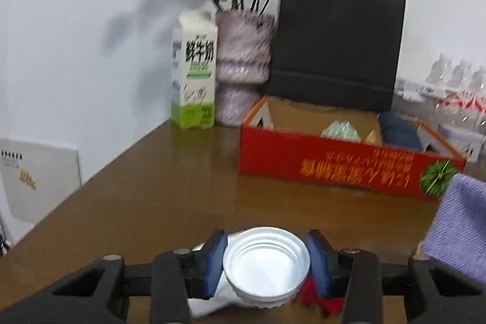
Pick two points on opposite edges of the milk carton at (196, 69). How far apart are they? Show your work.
Real span: about 8.5 cm
Endpoints: (172, 68), (215, 70)
Span in the image = sqrt((215 - 172)^2 + (70 - 68)^2) = 43 px
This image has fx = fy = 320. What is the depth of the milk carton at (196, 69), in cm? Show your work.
Depth = focal length * real span / span in the image = 320 * 8.5 / 43 = 63.3 cm
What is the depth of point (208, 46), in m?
0.589
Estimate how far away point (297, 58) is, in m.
0.622
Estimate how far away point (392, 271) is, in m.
0.102
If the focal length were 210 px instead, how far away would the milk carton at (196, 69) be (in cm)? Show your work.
Depth = focal length * real span / span in the image = 210 * 8.5 / 43 = 41.5 cm
